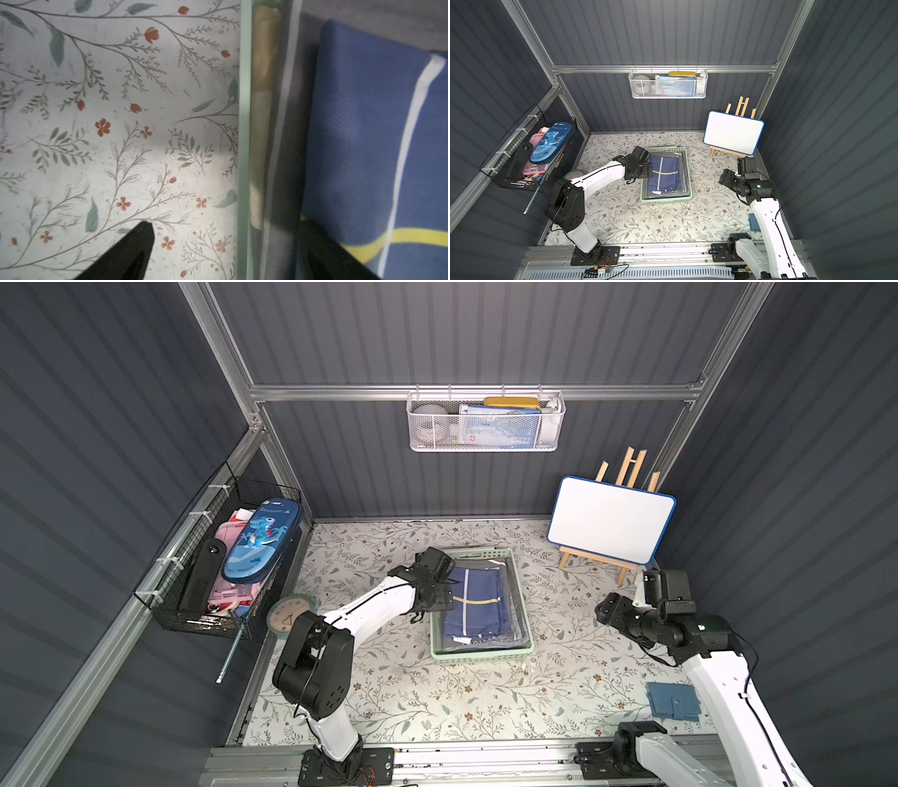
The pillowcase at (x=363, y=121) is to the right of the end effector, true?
Yes

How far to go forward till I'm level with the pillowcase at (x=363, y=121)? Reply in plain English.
It's 9 mm.

